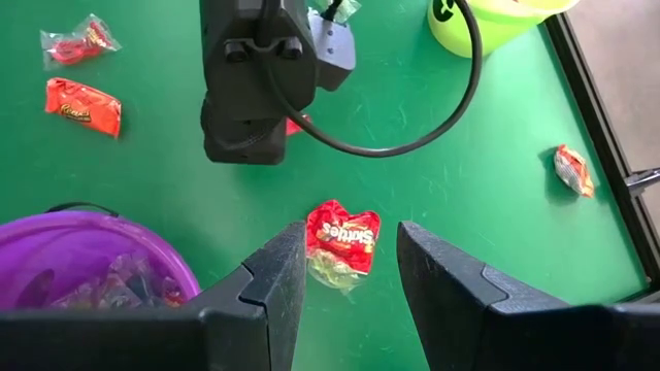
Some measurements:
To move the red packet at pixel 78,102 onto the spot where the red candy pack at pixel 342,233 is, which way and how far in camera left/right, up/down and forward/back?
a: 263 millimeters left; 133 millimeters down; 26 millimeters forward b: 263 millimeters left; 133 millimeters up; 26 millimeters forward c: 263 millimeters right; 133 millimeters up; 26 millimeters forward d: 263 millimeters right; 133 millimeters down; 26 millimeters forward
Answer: d
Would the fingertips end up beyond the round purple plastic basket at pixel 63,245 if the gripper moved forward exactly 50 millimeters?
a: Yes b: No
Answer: b
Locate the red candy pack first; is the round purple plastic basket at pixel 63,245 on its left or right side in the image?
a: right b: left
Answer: b
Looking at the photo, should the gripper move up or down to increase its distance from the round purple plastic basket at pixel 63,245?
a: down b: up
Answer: b
